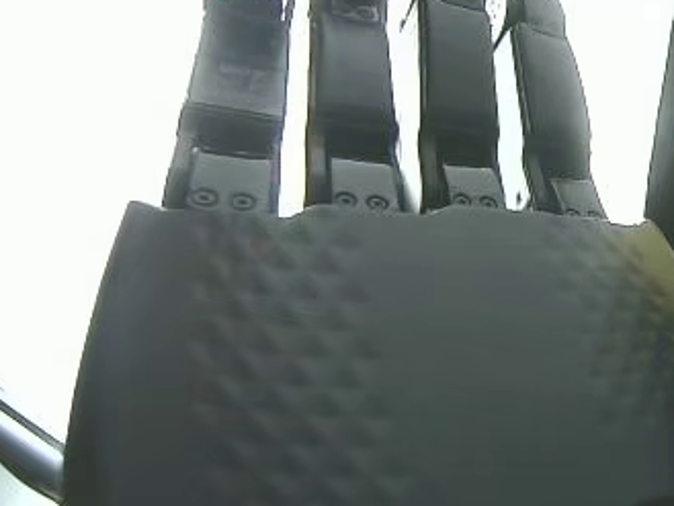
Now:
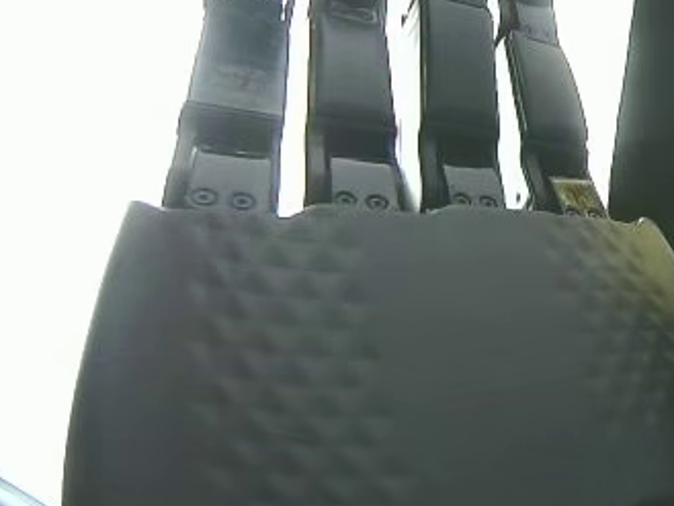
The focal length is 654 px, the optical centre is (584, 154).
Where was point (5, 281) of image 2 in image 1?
[74, 260]
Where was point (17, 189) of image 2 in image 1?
[89, 172]
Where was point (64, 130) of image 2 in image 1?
[134, 116]
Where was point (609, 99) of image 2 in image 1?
[648, 101]
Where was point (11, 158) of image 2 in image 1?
[84, 142]
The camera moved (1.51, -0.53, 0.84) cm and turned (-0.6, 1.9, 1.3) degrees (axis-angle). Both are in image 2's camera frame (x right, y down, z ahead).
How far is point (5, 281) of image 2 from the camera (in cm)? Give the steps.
In image 1: (74, 260)
Lens distortion: too large to triangulate
Depth ≈ 32.7 cm
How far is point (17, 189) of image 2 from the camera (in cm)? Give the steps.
In image 1: (89, 172)
Lens distortion: too large to triangulate
Depth ≈ 32.4 cm
